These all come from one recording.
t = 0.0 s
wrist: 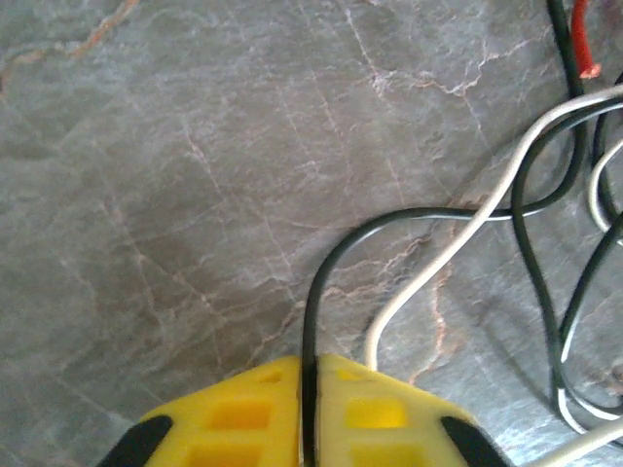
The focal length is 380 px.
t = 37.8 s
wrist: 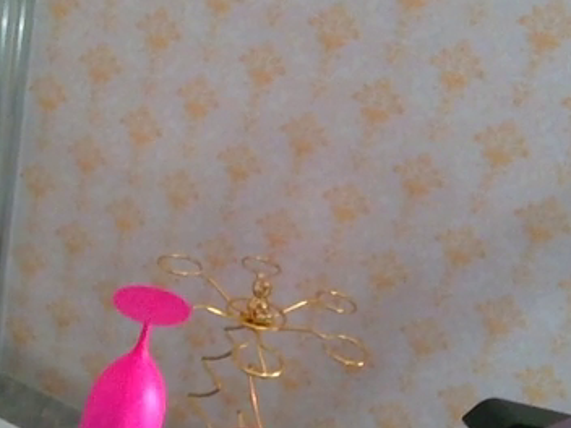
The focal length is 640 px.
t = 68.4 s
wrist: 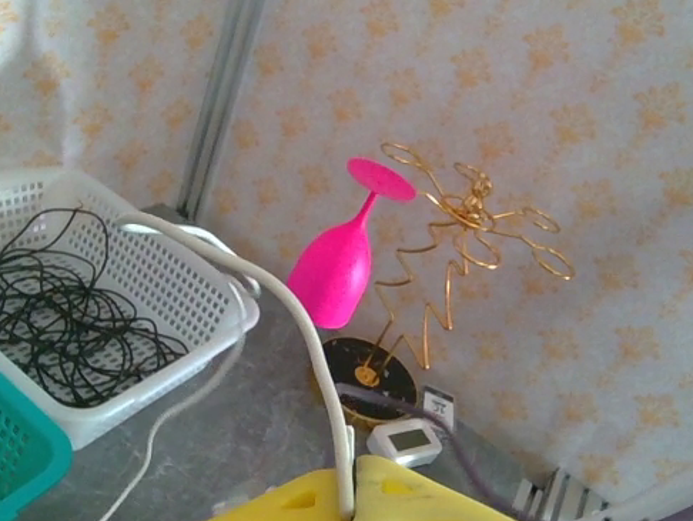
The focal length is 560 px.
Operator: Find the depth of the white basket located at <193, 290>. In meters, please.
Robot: 0.679 m
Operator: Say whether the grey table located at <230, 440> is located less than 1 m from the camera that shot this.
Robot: yes
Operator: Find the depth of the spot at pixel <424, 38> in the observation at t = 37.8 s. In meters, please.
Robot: 0.688 m
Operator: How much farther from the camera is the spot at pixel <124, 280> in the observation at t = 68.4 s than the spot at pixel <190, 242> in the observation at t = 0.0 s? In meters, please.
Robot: 0.626 m
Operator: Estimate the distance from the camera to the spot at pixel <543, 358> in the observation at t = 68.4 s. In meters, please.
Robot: 0.756 m
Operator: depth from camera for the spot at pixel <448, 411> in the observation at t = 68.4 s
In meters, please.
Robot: 0.775 m
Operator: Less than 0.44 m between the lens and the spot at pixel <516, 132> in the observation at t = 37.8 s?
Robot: no
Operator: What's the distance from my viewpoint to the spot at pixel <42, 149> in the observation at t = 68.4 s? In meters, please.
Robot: 0.703 m
